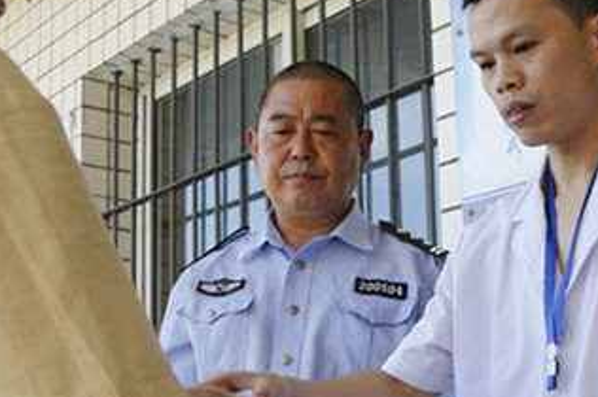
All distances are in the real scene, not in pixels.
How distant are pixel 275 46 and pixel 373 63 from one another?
55cm

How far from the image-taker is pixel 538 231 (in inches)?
62.8

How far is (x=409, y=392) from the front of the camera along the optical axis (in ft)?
5.64

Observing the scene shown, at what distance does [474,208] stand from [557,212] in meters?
0.90

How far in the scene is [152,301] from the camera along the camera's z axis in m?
4.23

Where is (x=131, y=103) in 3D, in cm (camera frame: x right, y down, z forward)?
(-72, -41, 451)

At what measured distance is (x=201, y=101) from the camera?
4173 mm

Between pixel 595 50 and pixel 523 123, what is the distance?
18cm

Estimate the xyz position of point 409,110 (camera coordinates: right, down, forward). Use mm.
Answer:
(330, -261, 3067)

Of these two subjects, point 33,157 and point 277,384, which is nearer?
point 33,157

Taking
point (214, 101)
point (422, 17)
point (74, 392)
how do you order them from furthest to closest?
point (214, 101) → point (422, 17) → point (74, 392)

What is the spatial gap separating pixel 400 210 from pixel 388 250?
915mm

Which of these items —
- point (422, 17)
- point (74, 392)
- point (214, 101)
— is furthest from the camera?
point (214, 101)

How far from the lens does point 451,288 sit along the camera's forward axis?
1.70 metres

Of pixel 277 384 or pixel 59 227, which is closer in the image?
pixel 59 227

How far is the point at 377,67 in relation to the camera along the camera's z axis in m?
3.29

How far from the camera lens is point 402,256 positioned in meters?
2.12

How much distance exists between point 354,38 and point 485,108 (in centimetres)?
76

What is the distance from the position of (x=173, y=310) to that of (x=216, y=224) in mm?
1607

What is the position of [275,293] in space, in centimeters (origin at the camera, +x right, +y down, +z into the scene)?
(-5, 20, 212)

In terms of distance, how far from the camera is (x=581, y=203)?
1575mm

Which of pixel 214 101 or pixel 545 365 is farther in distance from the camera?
pixel 214 101

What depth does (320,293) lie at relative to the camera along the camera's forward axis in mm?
2083
